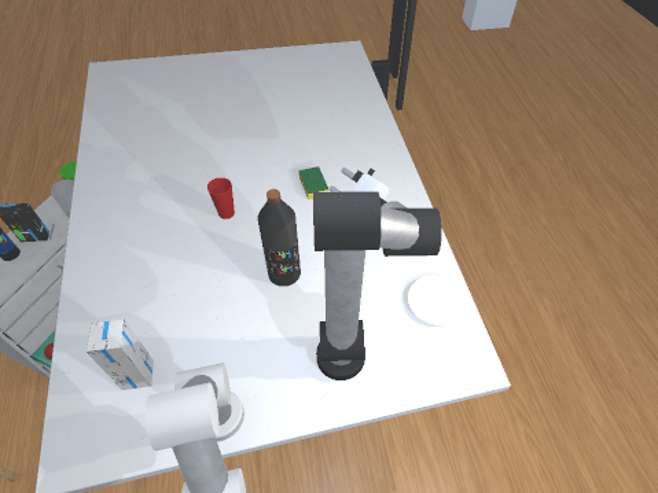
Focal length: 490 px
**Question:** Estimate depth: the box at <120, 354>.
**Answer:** Close to 1.02 metres.

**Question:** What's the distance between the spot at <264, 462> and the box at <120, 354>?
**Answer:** About 0.99 metres.

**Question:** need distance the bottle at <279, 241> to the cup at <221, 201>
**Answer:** Approximately 0.31 metres.

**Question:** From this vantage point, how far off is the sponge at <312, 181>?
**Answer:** Roughly 1.51 metres from the viewpoint.

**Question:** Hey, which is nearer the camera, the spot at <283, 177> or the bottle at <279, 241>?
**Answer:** The bottle at <279, 241>, it seems.

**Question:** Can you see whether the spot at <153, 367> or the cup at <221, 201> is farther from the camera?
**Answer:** That's the cup at <221, 201>.

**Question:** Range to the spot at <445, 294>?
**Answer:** Maybe 1.29 metres.

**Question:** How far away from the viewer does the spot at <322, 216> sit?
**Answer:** 0.70 metres from the camera.

